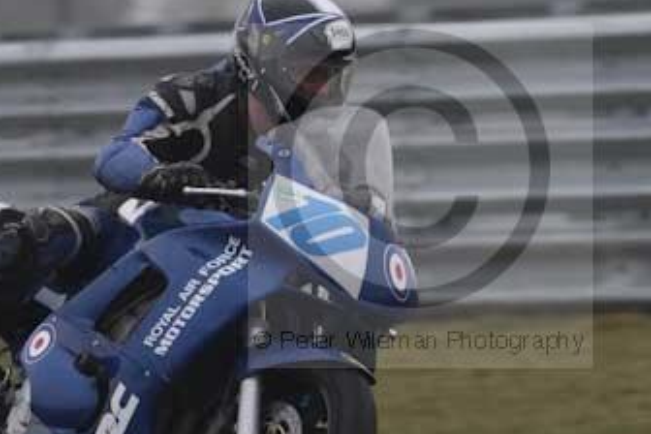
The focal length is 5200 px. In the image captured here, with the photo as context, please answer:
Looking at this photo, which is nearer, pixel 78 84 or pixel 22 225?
pixel 22 225

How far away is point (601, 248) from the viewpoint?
78.6 ft

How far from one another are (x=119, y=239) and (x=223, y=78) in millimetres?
573

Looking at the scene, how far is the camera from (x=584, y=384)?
22705mm

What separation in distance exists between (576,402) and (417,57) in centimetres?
321

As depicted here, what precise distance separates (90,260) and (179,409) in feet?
2.97

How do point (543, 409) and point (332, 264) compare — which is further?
point (543, 409)

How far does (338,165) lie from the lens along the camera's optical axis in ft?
45.6

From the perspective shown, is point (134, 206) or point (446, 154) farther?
point (446, 154)

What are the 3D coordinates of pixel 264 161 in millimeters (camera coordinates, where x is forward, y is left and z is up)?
(14380, 169, 153)

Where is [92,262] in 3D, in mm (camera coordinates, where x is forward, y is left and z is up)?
(15055, 675, -132)

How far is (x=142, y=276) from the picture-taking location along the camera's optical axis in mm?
14591

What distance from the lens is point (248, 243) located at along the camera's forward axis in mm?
14022

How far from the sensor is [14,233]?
1462 cm

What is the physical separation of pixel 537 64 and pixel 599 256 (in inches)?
44.9

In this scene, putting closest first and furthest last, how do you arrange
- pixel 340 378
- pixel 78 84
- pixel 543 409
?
pixel 340 378
pixel 543 409
pixel 78 84

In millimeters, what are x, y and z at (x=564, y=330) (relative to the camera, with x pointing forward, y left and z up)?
(23939, -1101, -522)

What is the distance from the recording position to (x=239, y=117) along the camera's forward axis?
48.3 ft

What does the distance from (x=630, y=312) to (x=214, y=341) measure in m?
10.3

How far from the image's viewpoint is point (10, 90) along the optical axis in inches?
1037

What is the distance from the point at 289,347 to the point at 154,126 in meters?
1.29

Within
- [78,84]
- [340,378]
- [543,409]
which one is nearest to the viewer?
[340,378]

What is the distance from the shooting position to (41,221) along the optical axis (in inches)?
579
